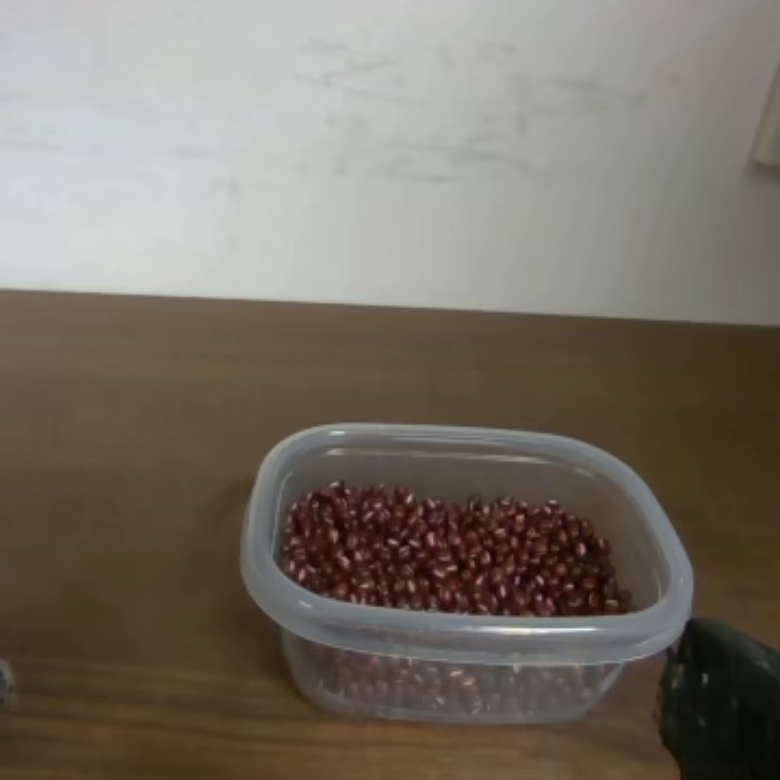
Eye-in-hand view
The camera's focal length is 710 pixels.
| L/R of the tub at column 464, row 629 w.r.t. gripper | right |
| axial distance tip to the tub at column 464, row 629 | 9.8 cm |
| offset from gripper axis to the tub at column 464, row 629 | right by 3.9 cm; down by 8.9 cm |
